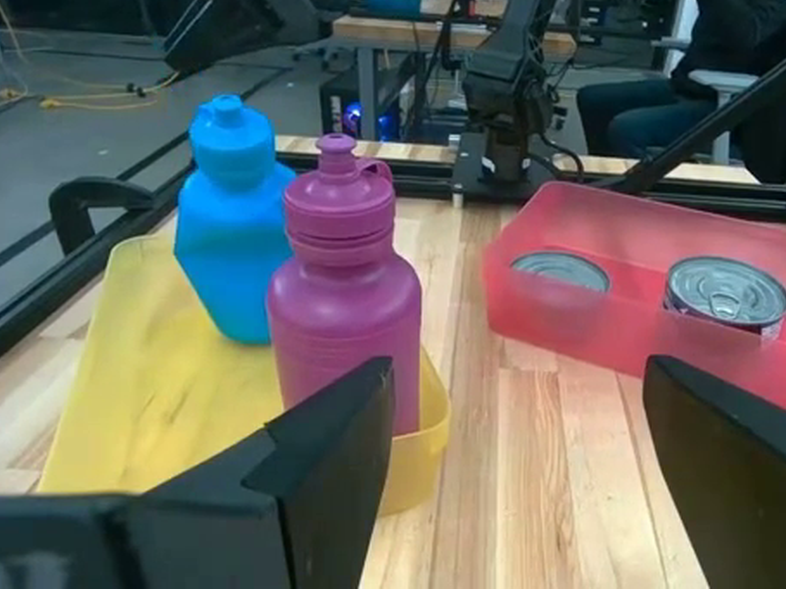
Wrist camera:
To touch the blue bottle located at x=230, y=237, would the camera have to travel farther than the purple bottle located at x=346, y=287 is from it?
yes
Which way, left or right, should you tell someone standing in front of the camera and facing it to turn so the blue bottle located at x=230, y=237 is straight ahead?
right
